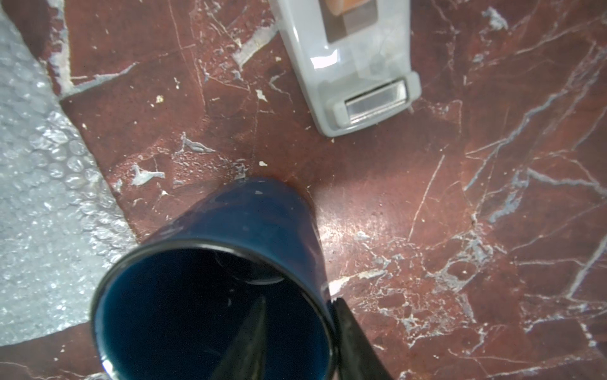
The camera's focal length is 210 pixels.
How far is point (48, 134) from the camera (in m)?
0.14
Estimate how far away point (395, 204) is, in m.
0.15
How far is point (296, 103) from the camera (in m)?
0.13
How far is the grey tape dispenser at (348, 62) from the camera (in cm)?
9.9
